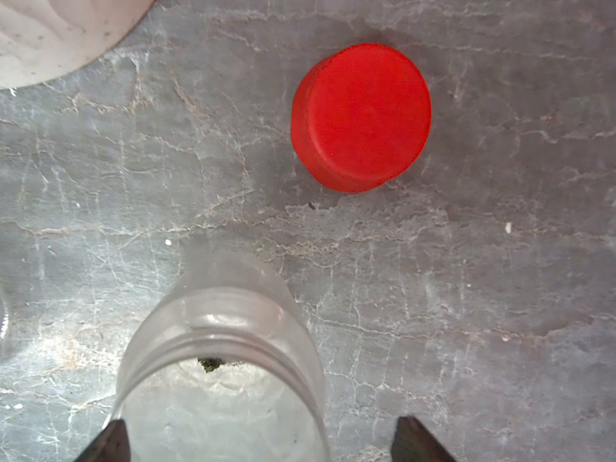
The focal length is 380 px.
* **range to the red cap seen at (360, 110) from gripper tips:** 148 mm
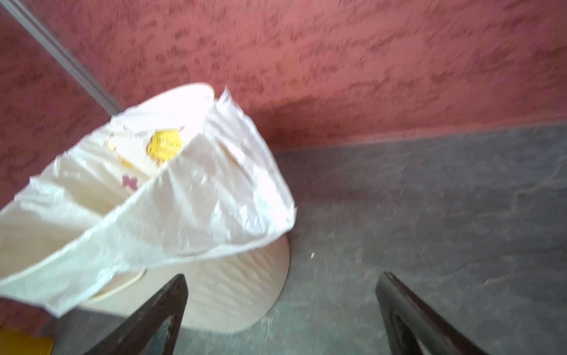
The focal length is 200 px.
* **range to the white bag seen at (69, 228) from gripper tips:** 287 mm
